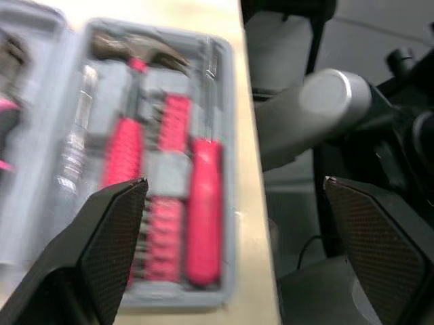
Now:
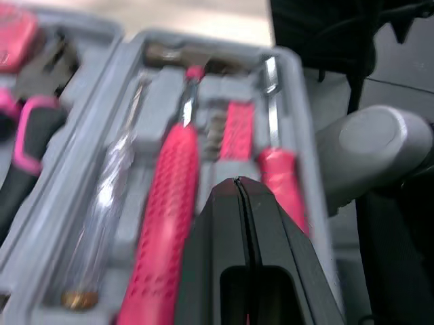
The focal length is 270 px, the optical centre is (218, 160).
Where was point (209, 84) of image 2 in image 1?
[152, 76]
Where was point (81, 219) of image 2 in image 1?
[51, 205]
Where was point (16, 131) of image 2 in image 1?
out of view
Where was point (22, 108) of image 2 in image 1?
out of view
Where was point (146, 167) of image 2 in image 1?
[102, 157]
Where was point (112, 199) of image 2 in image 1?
[73, 187]
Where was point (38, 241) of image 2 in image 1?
[19, 225]
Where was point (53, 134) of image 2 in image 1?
[15, 134]
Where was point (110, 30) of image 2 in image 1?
[55, 19]
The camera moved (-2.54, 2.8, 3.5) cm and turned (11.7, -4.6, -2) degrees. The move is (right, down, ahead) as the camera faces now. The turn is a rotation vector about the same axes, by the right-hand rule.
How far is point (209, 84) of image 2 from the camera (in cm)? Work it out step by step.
In image 1: (152, 76)
Lens distortion: small
Without the rotation = (152, 76) rotated by (-11.7, 4.6, 2) degrees = (179, 133)
Parallax in y = 133 - 84 = 49 px
Pixels from centre = 133 - 160 = -27 px
Depth = (focal length × move down - pixels from centre × move ahead) / parallax = (270 × 2.8 - (-27) × 3.5) / 49 = (756 - (-94.5)) / 49 = 850.5 / 49 = 17.4 cm
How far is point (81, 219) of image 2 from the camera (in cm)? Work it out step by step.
In image 1: (51, 205)
Lens distortion: small
Without the rotation = (51, 205) rotated by (-11.7, 4.6, 2) degrees = (69, 255)
Parallax in y = 255 - 219 = 36 px
Pixels from centre = 255 - 160 = 95 px
Depth = (focal length × move down - pixels from centre × move ahead) / parallax = (270 × 2.8 - 95 × 3.5) / 36 = (756 - 332.5) / 36 = 423.5 / 36 = 11.8 cm
